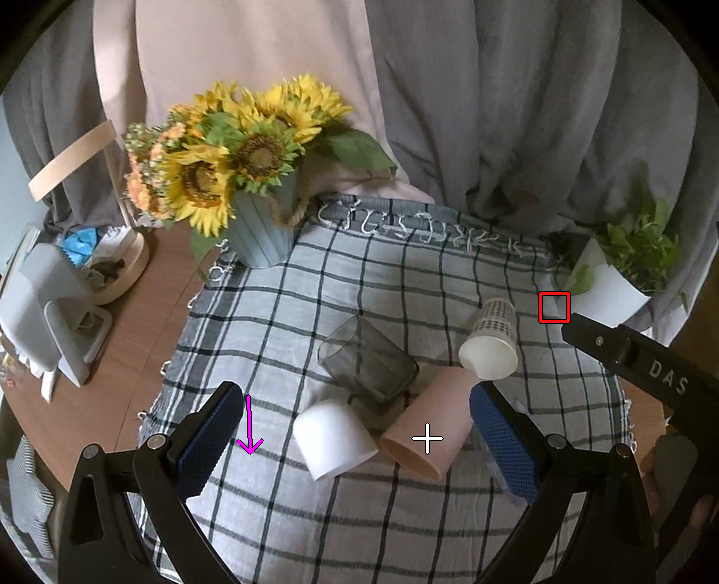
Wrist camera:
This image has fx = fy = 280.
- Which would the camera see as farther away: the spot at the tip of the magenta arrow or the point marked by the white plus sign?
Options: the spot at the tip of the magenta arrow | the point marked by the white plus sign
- the spot at the tip of the magenta arrow
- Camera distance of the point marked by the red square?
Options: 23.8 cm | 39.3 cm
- 39.3 cm
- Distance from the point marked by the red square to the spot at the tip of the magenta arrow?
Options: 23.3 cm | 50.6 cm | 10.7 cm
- 50.6 cm
